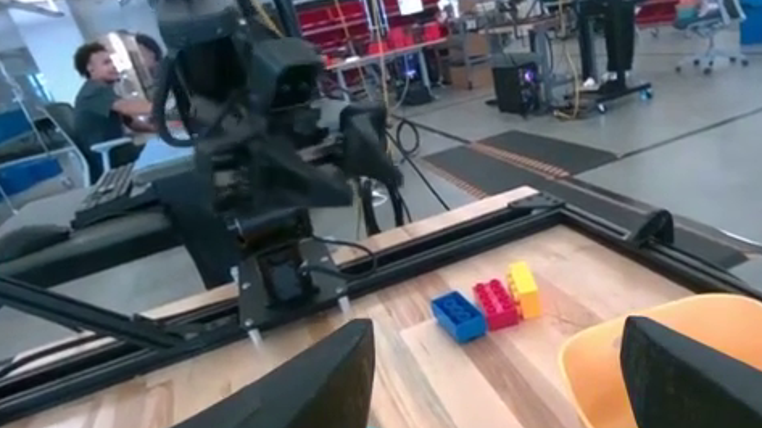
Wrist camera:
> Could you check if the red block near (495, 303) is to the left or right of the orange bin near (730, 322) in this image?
left
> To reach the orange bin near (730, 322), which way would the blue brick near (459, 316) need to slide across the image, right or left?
right
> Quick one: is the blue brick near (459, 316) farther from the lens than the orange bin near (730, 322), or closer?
farther
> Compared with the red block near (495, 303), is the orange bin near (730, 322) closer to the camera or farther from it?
closer
